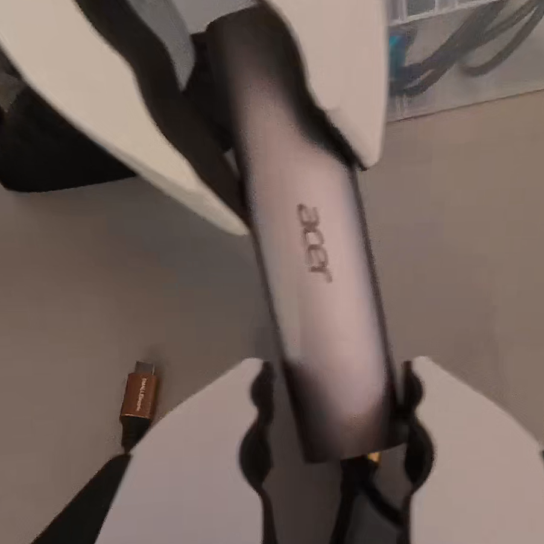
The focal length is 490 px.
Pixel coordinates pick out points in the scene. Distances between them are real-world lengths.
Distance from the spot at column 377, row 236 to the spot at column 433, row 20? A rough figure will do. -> Just about 10 centimeters.
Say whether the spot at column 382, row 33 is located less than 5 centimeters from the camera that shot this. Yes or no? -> no
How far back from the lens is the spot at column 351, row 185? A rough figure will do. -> Depth: 13 centimeters.
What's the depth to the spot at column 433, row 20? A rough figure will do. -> The camera is 25 centimeters from the spot at column 433, row 20.
